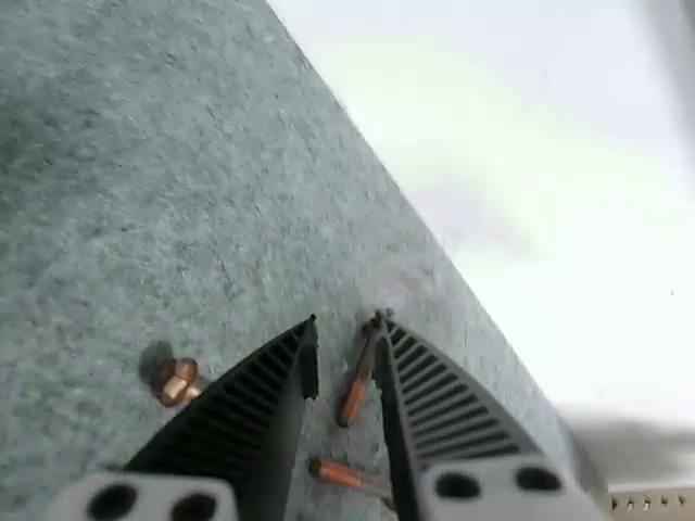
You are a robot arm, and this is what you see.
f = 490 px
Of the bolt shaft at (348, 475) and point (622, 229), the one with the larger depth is point (622, 229).
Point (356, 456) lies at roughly 279 mm from the camera.
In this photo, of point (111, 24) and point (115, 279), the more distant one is point (111, 24).
